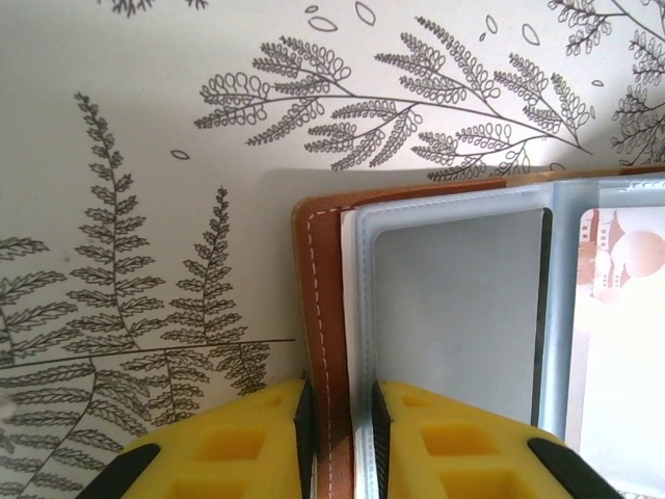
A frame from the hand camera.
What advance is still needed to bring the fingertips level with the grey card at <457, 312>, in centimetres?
1.6 centimetres
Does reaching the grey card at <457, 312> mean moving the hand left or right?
right
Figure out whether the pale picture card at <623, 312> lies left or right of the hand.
right
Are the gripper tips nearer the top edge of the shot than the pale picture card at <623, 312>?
no
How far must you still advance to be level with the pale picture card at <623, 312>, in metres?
0.027 metres
